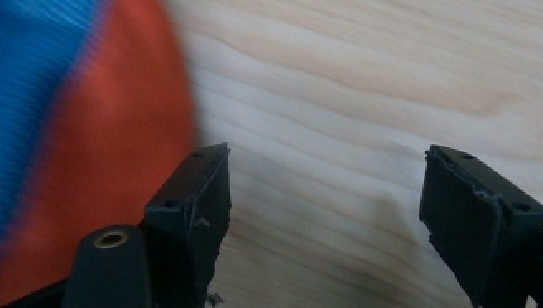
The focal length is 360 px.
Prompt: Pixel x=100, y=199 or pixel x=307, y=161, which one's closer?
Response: pixel x=100, y=199

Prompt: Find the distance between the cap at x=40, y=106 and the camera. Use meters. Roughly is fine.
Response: 0.11 m

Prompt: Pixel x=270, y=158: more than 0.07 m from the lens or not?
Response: yes

